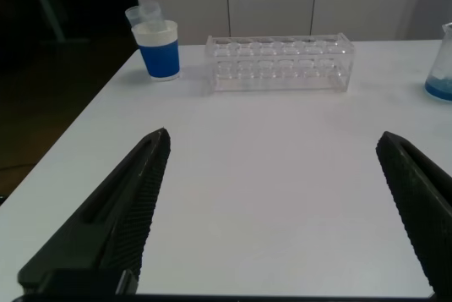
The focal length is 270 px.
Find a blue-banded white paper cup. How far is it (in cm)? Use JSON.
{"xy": [157, 43], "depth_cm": 45.9}
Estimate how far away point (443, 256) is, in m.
0.077
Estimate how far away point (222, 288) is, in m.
0.220
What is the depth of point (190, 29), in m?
1.224
